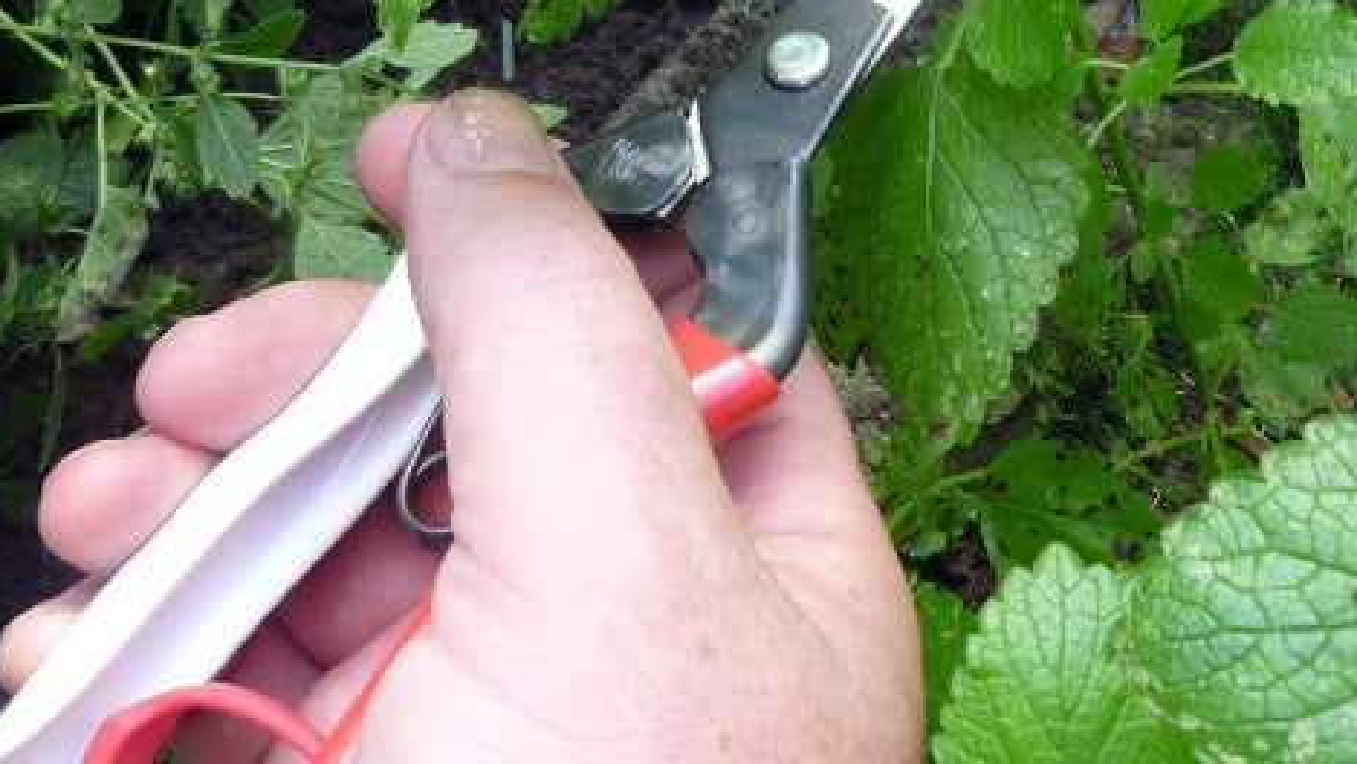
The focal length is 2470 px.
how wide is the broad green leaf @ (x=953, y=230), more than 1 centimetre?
yes
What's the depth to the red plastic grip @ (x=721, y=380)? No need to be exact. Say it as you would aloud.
thirty-one centimetres
